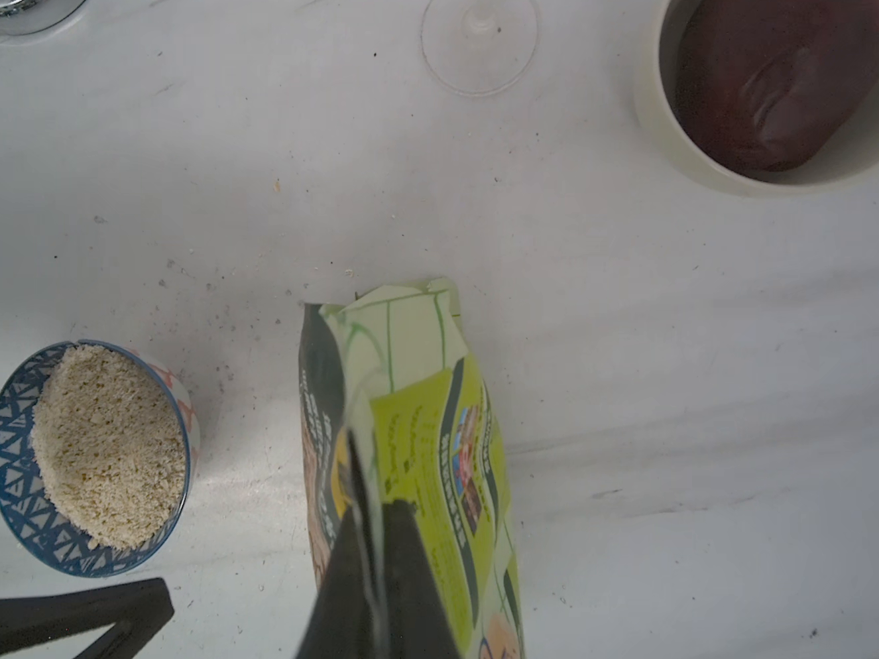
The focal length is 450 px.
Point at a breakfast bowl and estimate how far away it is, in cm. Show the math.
Pixel: (57, 541)
Endpoints: (51, 567), (124, 348)
Size in pixels = √((124 − 51)² + (567 − 348)²) = 231 px
True size ≈ 11.8 cm
Depth = focal length × true size ÷ size in pixels = 450 × 11.8 ÷ 231 = 23.0 cm
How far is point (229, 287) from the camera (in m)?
0.284
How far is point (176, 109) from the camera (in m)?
0.289
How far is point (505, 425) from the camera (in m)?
0.261
